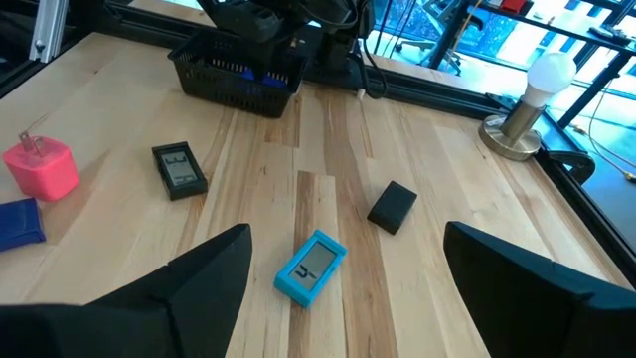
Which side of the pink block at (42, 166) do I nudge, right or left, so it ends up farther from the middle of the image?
right
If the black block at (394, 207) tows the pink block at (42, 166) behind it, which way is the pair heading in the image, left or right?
right
